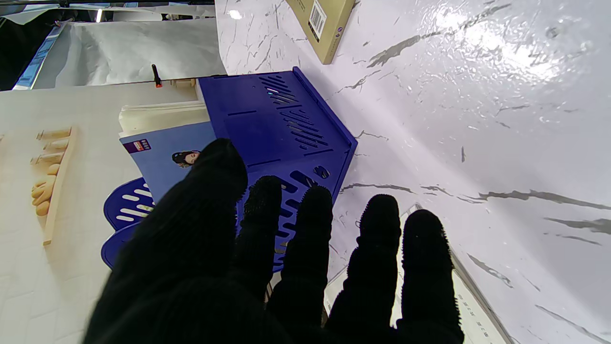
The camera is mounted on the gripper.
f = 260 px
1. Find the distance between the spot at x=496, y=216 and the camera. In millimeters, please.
roughly 145mm
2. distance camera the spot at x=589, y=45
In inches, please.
roughly 3.8in
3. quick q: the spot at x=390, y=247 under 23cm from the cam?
yes
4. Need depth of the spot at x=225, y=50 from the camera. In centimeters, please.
roughly 78.7cm
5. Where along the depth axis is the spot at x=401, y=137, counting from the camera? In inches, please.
roughly 7.8in
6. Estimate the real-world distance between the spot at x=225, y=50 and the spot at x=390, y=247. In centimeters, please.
roughly 82.9cm
